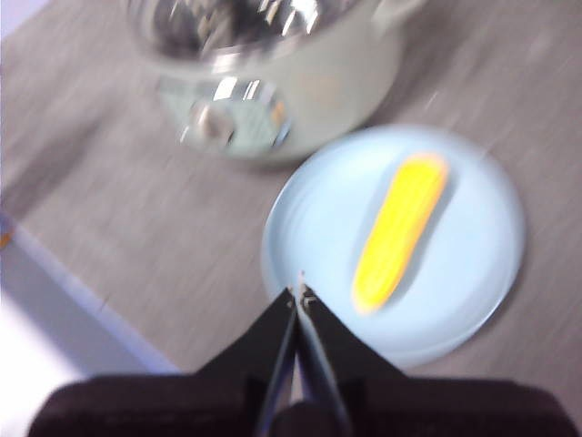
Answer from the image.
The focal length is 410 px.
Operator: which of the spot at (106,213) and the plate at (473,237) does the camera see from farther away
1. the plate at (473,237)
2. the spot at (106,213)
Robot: 2.
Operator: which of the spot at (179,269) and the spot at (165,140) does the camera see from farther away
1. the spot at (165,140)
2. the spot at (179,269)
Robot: 1.
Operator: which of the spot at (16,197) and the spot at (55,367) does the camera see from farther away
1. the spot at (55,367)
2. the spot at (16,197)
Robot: 2.
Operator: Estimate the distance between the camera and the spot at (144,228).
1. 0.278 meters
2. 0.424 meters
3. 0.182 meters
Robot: 2.
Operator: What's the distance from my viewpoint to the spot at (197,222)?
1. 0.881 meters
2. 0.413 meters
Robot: 2.
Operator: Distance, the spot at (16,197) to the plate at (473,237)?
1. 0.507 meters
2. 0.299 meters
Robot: 1.
